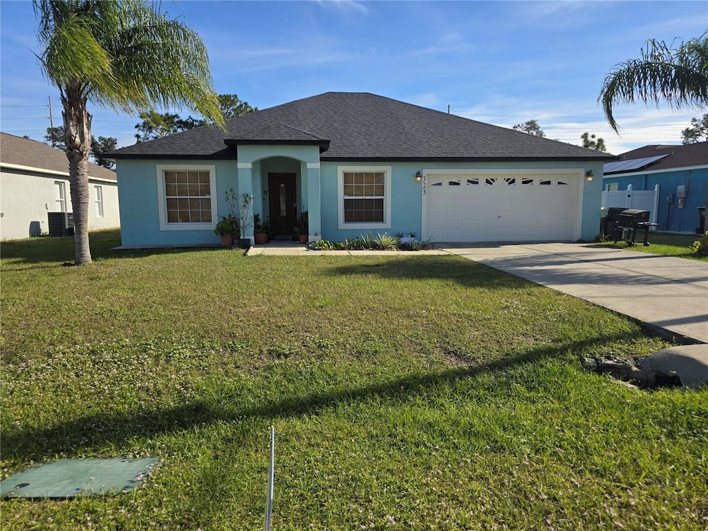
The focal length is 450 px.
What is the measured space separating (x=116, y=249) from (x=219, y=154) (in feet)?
13.6

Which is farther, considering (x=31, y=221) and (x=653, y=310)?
(x=31, y=221)

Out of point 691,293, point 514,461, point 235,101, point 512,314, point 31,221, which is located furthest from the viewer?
point 235,101

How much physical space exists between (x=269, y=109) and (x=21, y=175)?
1087 centimetres

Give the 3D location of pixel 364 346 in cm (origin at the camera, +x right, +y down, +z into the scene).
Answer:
(11, 86, 479)

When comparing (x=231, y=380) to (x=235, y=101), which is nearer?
(x=231, y=380)

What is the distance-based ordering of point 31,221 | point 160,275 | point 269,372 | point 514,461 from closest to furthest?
point 514,461 → point 269,372 → point 160,275 → point 31,221

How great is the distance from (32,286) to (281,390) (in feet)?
20.7

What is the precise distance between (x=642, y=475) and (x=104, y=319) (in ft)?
19.2

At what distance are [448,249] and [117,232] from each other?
16915mm

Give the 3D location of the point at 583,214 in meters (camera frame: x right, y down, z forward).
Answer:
(7.80, -1.73, 15.14)

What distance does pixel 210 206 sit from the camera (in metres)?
14.2

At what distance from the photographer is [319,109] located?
17016 mm

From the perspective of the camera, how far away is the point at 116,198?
27047 mm

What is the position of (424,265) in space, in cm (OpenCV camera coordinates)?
(157, -1, 991)

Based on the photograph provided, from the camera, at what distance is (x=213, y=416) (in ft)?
11.4

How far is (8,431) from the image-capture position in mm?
3234

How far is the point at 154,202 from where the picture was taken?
1388 cm

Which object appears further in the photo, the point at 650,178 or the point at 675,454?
the point at 650,178

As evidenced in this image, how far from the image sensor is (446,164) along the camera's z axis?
14.5 m

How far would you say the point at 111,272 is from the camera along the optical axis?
902 cm

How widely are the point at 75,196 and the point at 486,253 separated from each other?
1016 centimetres

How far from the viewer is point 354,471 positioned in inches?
110
